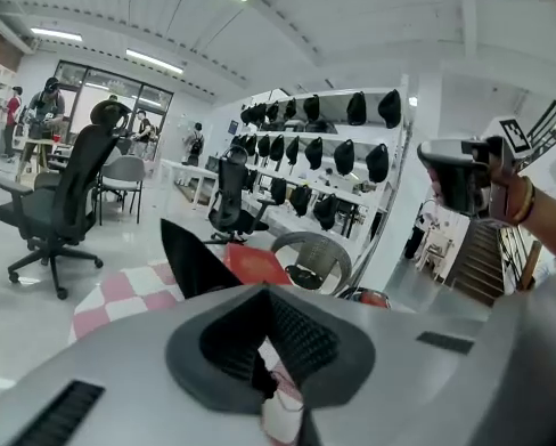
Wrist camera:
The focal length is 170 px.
distant one of the spot at pixel 114,103, the spot at pixel 127,221 = spot at pixel 127,221
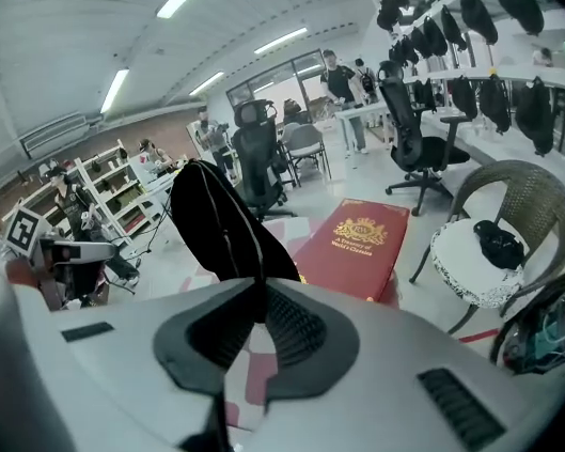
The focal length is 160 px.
distant one of the spot at pixel 126,299, the spot at pixel 125,283 = spot at pixel 125,283
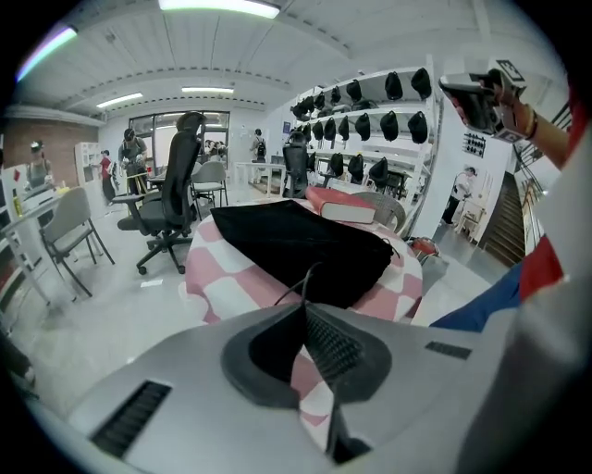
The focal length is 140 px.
distant one of the spot at pixel 314,193, the spot at pixel 291,163 = spot at pixel 291,163
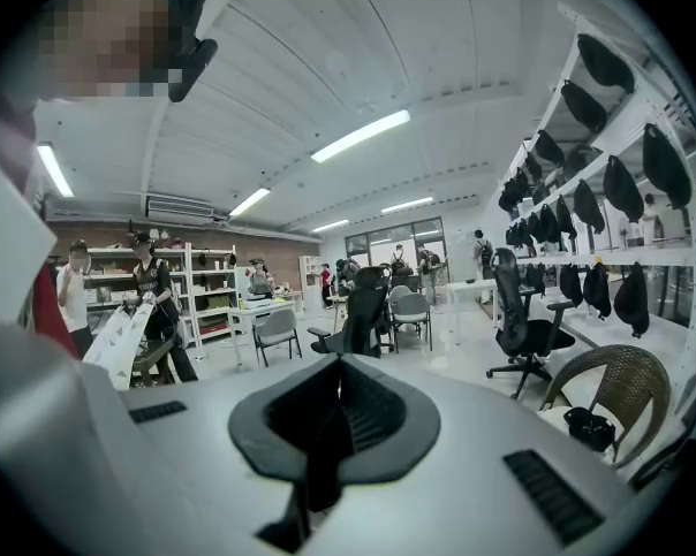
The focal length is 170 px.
distant one of the spot at pixel 280,278, the spot at pixel 443,342 = spot at pixel 280,278
